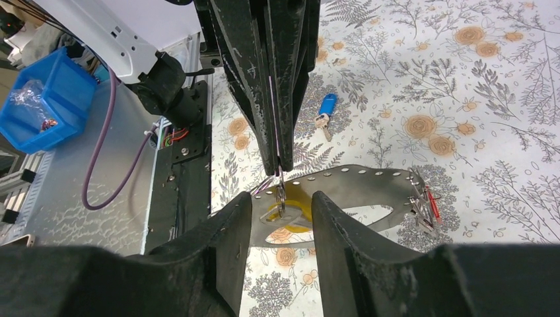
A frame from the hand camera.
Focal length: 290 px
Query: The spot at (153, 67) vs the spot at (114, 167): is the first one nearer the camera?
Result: Yes.
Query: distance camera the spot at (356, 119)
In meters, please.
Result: 0.440
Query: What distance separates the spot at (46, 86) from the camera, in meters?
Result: 0.659
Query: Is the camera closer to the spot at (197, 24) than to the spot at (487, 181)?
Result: No.
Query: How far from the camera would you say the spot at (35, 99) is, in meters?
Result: 0.667
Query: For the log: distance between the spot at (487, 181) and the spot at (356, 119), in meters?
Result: 0.189
